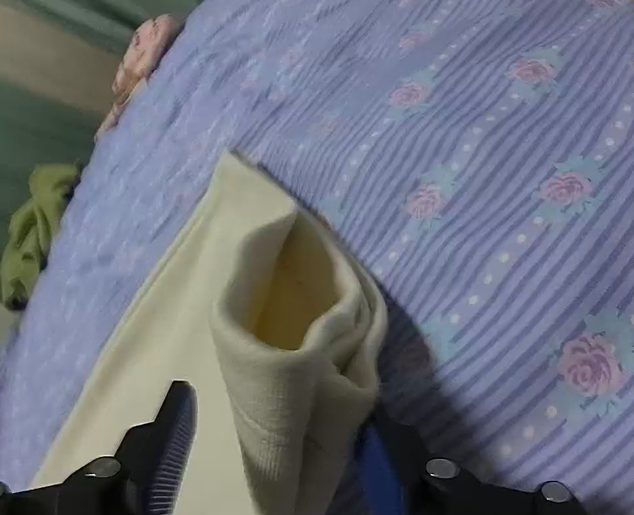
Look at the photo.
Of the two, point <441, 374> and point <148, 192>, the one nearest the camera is point <441, 374>.
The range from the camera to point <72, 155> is 182.4 cm.
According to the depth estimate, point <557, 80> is 14.6 cm from the camera.
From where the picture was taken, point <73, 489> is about 6.1 cm away.
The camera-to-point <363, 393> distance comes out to 10.5 cm.
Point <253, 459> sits 10.6 cm from the camera.
